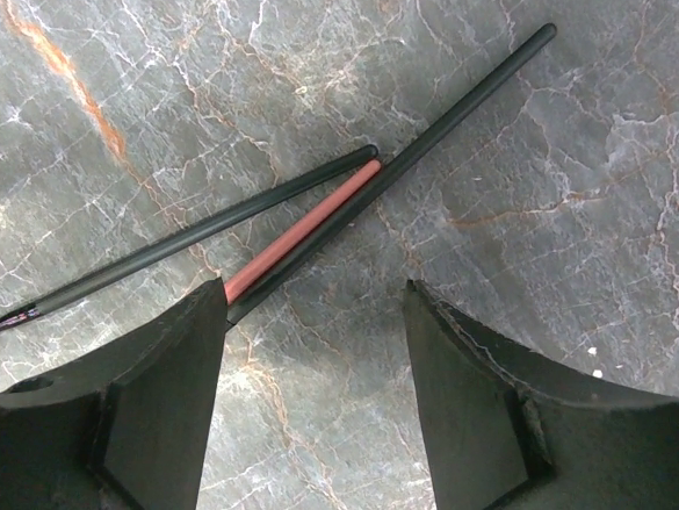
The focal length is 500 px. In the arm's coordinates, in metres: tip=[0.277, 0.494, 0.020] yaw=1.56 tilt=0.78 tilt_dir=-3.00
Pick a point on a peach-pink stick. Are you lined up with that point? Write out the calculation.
Peach-pink stick: pixel (295, 234)
Going straight down, the gripper lands at: (318, 282)
Gap right in the image ~ -0.007 m
Gap up in the image ~ 0.016 m
Image right, in the arm's axes = (cos(yaw), sin(yaw)) = (cos(1.56), sin(1.56)) = (0.011, 1.000)
Image up, in the arm's axes = (-sin(yaw), cos(yaw)) = (-1.000, 0.011)
Move = gap right * image right + gap up * image up = -0.007 * (0.011, 1.000) + 0.016 * (-1.000, 0.011) = (-0.016, -0.007) m
Goal = tip + move = (0.277, 0.494) + (-0.016, -0.007) = (0.261, 0.487) m
Distance to move = sqrt((-0.016)**2 + (-0.007)**2) = 0.017 m
Lined up (within 0.02 m)? 0.017 < 0.02, so yes
